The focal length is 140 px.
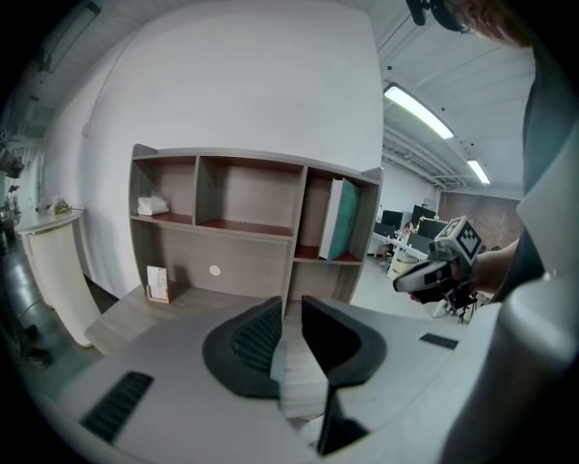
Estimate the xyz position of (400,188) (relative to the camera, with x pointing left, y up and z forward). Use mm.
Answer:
(-3057, 1187, 3135)

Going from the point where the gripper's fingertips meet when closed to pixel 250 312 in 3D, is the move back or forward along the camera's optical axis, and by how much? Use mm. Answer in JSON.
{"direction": "back", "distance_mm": 34}

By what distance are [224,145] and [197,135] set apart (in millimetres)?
131

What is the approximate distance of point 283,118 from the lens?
16.48 inches

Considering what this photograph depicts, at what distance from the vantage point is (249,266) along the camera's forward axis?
0.547m

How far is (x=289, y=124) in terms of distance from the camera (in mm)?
426

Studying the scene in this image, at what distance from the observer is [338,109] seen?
1.393ft

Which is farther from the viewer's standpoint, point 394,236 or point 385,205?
point 385,205

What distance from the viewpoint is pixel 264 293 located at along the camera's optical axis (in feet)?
1.912

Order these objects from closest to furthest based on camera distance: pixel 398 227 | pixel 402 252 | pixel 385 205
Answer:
pixel 402 252 < pixel 398 227 < pixel 385 205

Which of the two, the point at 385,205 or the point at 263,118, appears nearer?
the point at 263,118

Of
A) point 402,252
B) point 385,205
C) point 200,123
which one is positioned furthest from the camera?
point 385,205

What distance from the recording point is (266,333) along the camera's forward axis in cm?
7.8

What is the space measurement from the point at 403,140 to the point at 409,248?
207.5 centimetres

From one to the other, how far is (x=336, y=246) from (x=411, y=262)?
2827mm

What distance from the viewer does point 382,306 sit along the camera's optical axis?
1535 millimetres

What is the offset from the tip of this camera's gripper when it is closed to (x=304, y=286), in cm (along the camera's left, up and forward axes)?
(-5.2, -20.1, 48.5)

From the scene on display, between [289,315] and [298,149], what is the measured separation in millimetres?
646

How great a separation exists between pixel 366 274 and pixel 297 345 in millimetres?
2643

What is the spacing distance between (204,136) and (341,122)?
533mm

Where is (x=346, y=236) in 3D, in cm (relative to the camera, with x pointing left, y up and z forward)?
(-20.1, -2.1, 47.9)

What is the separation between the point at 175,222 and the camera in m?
0.354

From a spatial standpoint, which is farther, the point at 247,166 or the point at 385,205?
the point at 385,205

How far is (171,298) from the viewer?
0.431m

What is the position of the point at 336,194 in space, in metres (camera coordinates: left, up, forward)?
(-0.128, 0.105, 0.371)

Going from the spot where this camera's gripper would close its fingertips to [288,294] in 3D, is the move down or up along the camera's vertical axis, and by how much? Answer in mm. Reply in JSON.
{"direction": "down", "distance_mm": 237}

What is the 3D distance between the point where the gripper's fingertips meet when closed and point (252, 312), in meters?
0.047
